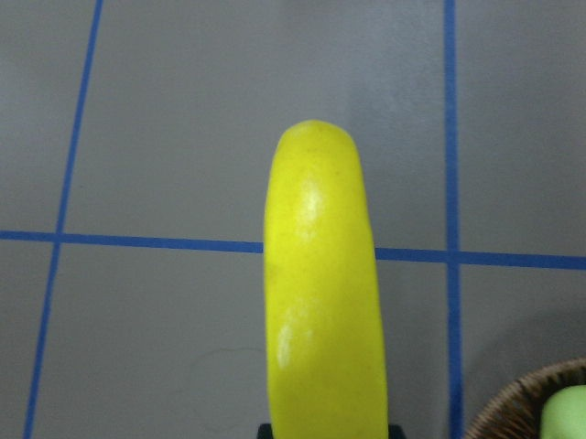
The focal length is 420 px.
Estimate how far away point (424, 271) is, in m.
0.348
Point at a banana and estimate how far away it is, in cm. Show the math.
Pixel: (326, 372)
Endpoints: (265, 281), (377, 278)
Size in pixels = √((377 − 265)² + (281 − 278)²) = 112 px
True size ≈ 3.6 cm
Depth = focal length × true size ÷ size in pixels = 420 × 3.6 ÷ 112 = 13.5 cm
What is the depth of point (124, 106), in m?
0.471
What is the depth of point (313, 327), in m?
0.125
